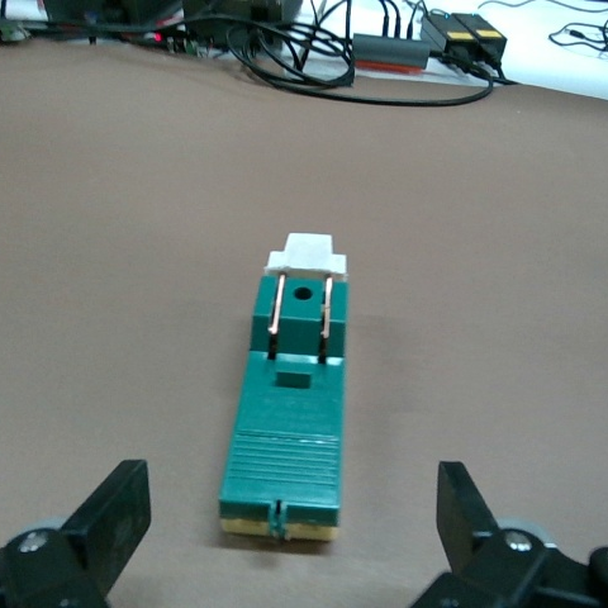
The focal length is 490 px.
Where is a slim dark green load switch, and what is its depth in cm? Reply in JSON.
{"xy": [281, 493], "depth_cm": 17.3}
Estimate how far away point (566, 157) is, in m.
0.45
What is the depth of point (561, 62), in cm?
66.0
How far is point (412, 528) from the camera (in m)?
0.20
